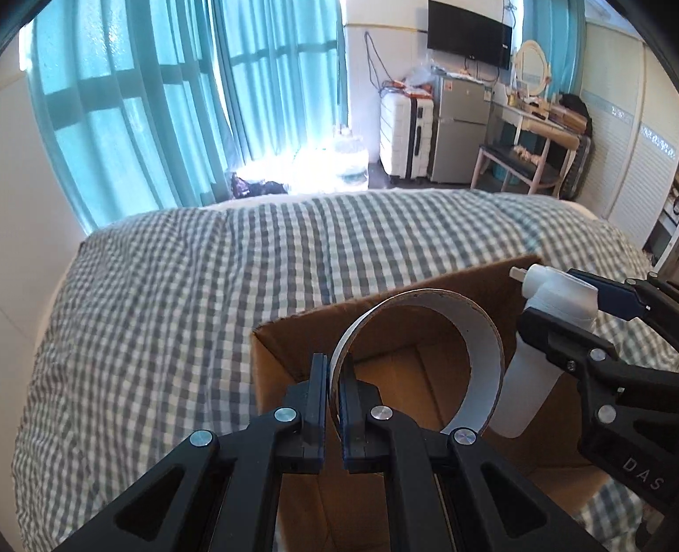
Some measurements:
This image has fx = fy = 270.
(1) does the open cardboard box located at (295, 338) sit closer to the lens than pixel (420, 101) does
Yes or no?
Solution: yes
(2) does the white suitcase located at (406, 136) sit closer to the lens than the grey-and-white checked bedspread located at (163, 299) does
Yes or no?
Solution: no
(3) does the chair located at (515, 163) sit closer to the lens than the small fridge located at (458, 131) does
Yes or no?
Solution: yes
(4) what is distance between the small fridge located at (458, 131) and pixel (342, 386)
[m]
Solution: 1.913
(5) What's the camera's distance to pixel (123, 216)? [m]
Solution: 0.737
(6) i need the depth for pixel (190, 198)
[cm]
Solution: 119.5
